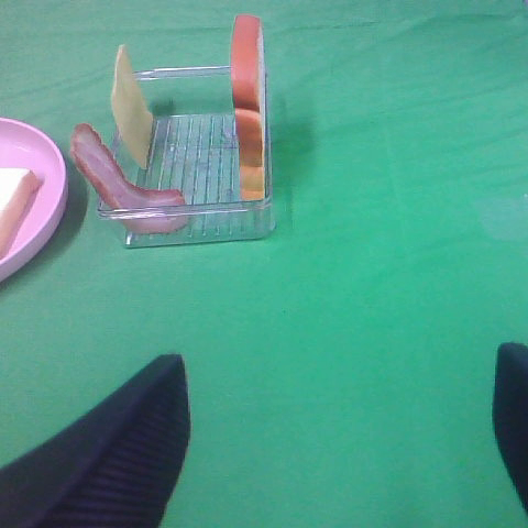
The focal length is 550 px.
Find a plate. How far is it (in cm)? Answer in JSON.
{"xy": [12, 143], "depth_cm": 51.6}
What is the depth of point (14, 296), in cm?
42.4
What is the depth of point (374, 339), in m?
0.402
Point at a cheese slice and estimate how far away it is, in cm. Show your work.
Location: (132, 116)
Edge pixels: (116, 58), (147, 162)
Span in the image = √((147 − 116)² + (162 − 58)²) = 109 px
Real span ≈ 9.4 cm
Distance from the camera = focal length × real span / span in the image = 550 × 9.4 / 109 = 47.4 cm
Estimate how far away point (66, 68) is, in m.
0.618
